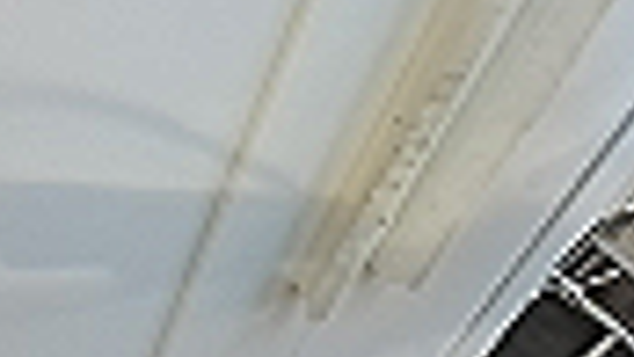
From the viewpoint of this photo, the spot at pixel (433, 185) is 352 millimetres away.
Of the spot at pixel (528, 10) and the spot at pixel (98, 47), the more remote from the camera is the spot at pixel (528, 10).
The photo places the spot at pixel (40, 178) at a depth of 226 millimetres.
